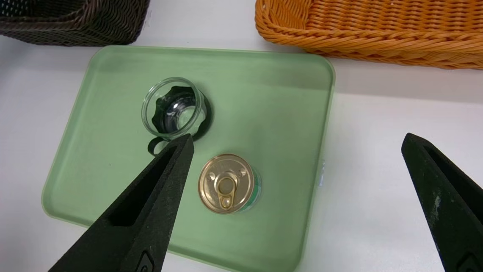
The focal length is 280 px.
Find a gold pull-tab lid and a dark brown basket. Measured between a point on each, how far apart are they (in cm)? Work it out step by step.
Gold pull-tab lid: at (226, 185), depth ≈ 30.0 cm
Dark brown basket: at (57, 22), depth ≈ 33.7 cm
Offset in the image plane ≈ 29.3 cm
Depth offset = 33.7 − 30.0 = 3.7 cm
Distance = √(offset in the image plane² + depth offset²) = √(29.3² + 3.7²) = 29.5 cm
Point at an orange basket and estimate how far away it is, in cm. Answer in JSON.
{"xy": [450, 34], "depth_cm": 23.0}
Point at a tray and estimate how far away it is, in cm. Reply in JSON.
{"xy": [268, 89], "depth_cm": 35.5}
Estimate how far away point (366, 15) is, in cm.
34.0
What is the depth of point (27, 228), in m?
0.393
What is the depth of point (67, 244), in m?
0.371
